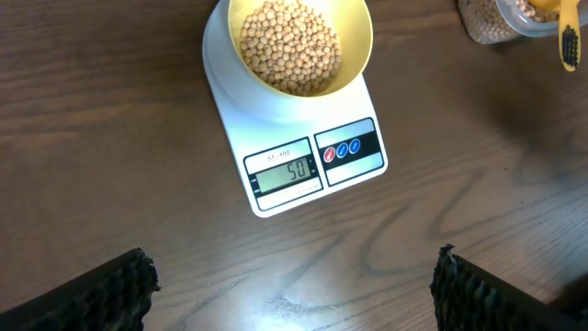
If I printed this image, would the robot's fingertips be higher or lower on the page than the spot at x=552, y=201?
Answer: In the image, the robot's fingertips appear lower than the spot at x=552, y=201.
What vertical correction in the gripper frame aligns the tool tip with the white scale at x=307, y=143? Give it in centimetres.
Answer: In the gripper frame, the vertical correction needed to align with the white scale at x=307, y=143 is 3.8 centimetres down.
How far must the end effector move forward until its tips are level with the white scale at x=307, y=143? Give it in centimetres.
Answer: That'd be 20.3 centimetres.
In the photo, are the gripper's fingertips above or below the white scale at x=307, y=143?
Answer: In the photo, the gripper's fingertips are below the white scale at x=307, y=143.
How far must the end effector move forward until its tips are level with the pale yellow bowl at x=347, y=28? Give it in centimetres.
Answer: That'd be 22.9 centimetres.
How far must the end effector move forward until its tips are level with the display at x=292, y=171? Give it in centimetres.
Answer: That'd be 18.9 centimetres.
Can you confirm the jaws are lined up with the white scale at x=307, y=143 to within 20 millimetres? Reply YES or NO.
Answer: NO
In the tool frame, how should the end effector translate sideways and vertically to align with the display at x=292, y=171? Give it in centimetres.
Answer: To line the gripper up with the display at x=292, y=171 in its own frame, it should move 0.4 centimetres to the left and 6.1 centimetres down.
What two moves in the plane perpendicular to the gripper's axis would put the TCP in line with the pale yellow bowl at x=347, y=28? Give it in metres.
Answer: Go 0.047 metres to the right and 0.065 metres up.
